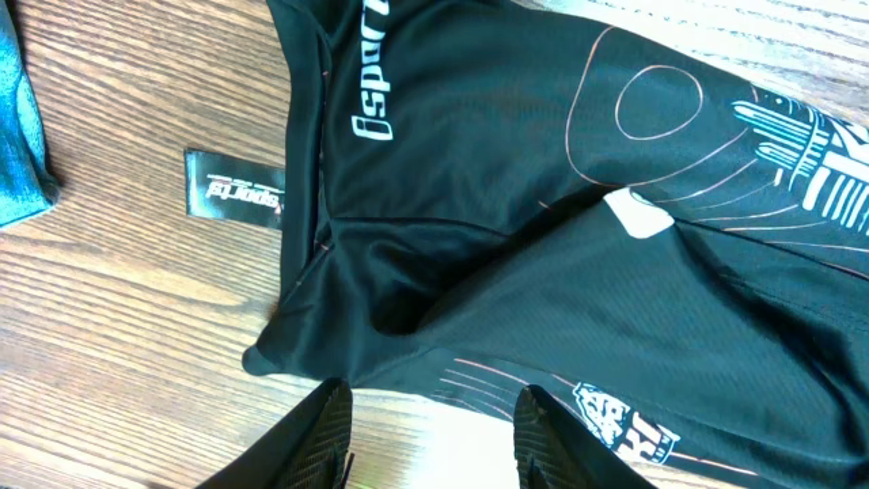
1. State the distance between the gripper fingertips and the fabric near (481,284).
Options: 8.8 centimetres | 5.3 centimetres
8.8 centimetres
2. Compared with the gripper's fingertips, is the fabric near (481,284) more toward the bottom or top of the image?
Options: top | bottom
top
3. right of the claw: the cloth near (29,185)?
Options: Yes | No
No
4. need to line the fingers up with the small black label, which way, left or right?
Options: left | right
left
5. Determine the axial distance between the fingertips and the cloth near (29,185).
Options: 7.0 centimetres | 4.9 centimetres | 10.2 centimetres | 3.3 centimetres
10.2 centimetres
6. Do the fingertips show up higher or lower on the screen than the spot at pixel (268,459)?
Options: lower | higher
higher
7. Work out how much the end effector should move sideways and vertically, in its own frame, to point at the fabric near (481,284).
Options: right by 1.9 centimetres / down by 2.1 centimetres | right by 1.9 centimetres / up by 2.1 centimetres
right by 1.9 centimetres / down by 2.1 centimetres
